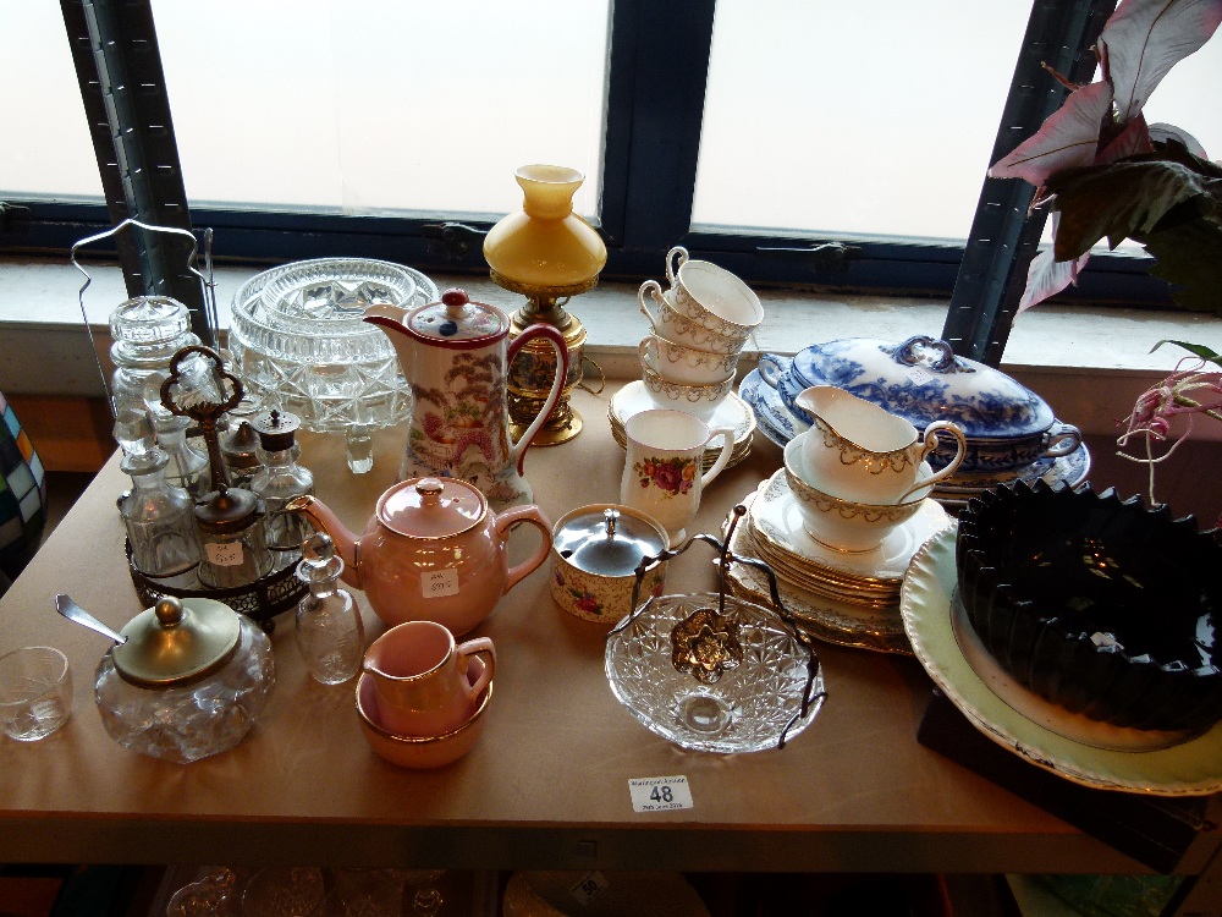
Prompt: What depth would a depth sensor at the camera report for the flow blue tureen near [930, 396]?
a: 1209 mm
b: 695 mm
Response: a

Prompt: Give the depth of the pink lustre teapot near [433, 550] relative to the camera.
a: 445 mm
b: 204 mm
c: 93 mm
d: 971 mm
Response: d

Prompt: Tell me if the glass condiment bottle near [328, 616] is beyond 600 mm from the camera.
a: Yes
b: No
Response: a

